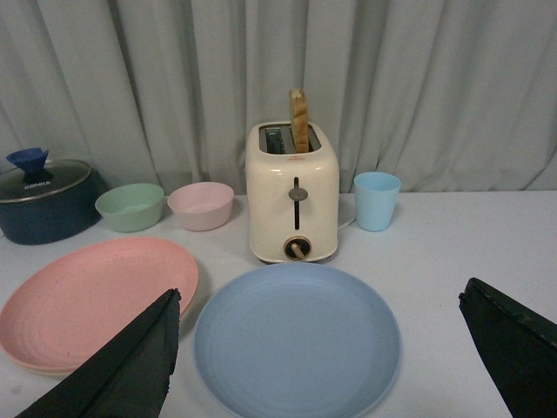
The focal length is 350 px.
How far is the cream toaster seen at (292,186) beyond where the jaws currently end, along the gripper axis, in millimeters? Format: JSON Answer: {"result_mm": 329}
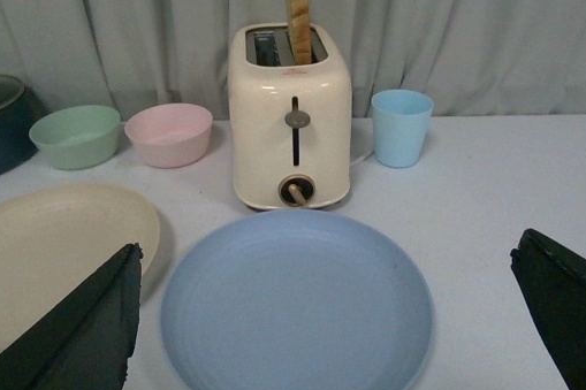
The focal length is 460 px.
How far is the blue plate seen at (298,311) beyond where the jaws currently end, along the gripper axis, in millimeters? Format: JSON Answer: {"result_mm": 197}
